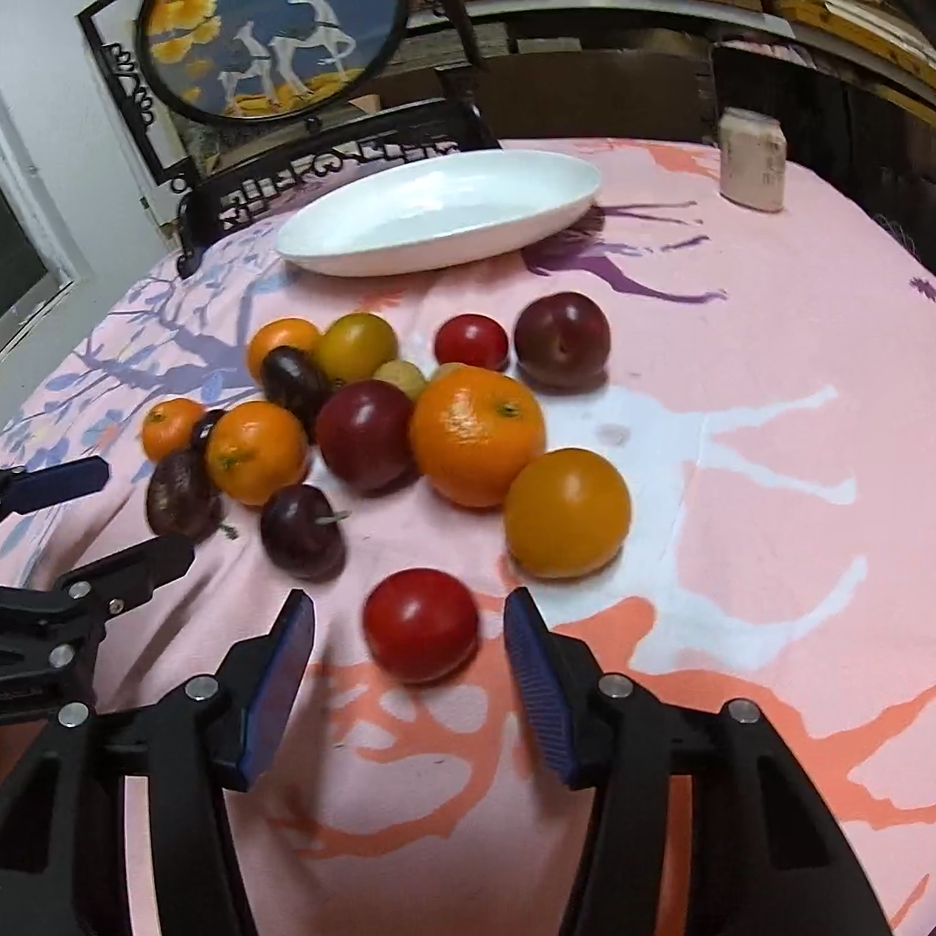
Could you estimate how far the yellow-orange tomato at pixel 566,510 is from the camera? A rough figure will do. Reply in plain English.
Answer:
That's 114mm.
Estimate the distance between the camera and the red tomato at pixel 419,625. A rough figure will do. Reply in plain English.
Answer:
About 109mm from the camera.
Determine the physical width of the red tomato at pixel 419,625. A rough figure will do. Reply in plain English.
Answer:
I'd estimate 31mm.
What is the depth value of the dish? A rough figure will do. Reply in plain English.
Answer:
The camera is 238mm from the dish.
